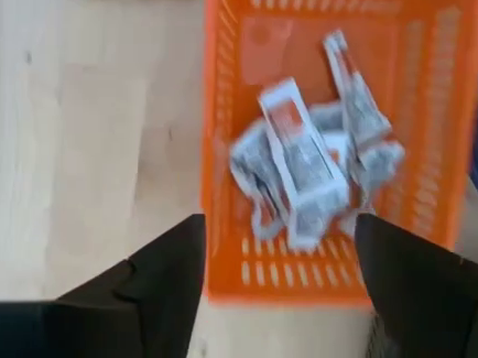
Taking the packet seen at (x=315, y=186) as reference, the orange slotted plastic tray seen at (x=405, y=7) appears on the right side in the photo.
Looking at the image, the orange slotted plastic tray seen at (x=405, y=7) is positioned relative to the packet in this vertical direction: up.
